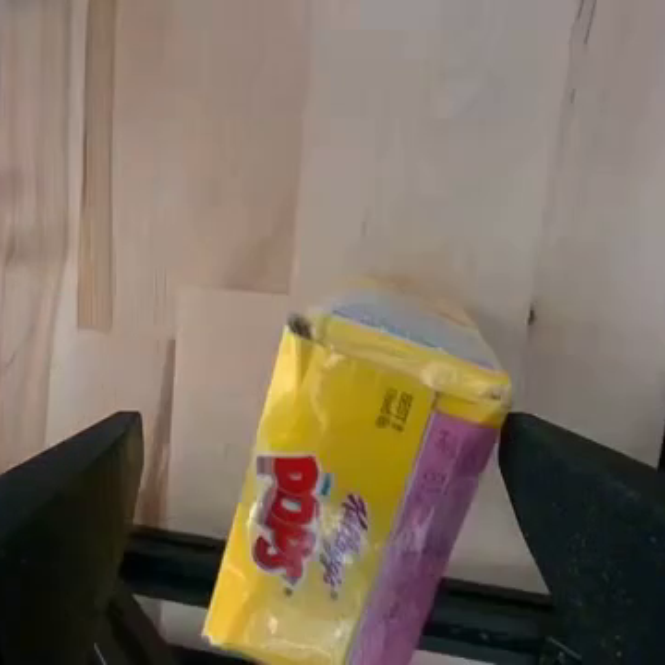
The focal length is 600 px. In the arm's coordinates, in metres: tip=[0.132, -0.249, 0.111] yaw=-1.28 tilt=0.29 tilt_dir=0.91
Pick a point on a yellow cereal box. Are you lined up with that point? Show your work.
Yellow cereal box: at (388, 390)
Where the gripper would land: (330, 440)
Offset right in the picture ≈ 0.010 m
Offset up in the picture ≈ 0.009 m
Picture right, in the arm's axes = (cos(yaw), sin(yaw)) = (cos(-1.28), sin(-1.28)) = (0.287, -0.958)
Picture up, in the arm's axes = (-sin(yaw), cos(yaw)) = (0.958, 0.287)
Move = offset right × picture right + offset up × picture up = 0.010 × (0.287, -0.958) + 0.009 × (0.958, 0.287) = (0.011, -0.007) m
Goal = tip + move = (0.132, -0.249) + (0.011, -0.007) = (0.143, -0.256) m
Length of the move = √(0.011² + (-0.007)²) = 0.013 m
Lined up (within 0.02 m)? 0.013 < 0.02, so yes
